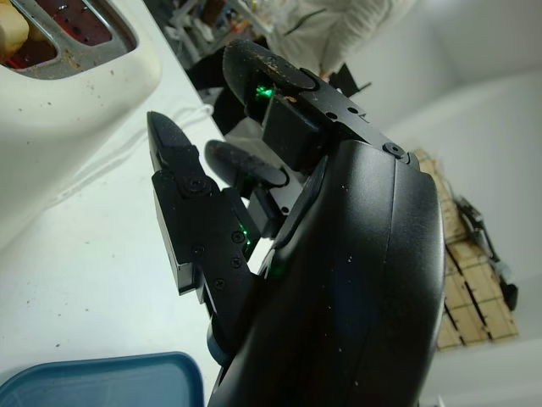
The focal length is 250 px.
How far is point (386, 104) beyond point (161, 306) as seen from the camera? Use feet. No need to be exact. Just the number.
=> 9
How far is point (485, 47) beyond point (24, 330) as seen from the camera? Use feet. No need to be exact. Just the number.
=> 8
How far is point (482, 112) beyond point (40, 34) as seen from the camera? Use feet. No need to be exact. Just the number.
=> 8
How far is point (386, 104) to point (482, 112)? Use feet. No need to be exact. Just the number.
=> 3
